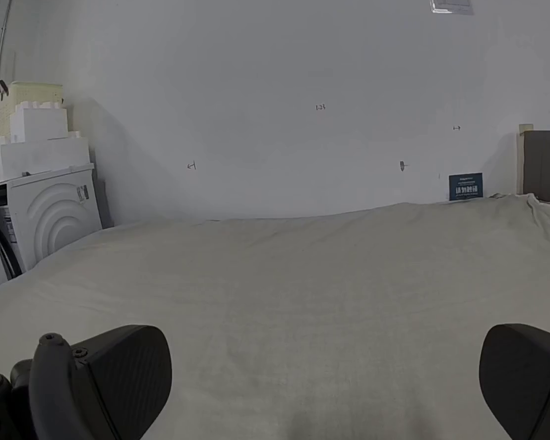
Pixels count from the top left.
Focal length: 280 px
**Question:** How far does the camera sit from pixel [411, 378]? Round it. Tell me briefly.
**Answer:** Approximately 31 cm.

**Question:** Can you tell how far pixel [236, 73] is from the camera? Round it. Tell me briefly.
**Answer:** Around 116 cm.

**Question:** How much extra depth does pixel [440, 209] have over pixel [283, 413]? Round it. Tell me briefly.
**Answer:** Just about 65 cm.

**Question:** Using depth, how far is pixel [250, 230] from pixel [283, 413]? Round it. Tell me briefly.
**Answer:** ~78 cm

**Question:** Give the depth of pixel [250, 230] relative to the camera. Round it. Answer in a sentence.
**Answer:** Its depth is about 105 cm.

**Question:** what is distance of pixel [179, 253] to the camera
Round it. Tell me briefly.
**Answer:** Roughly 89 cm.

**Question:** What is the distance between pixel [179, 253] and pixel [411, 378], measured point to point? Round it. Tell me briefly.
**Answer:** approx 76 cm

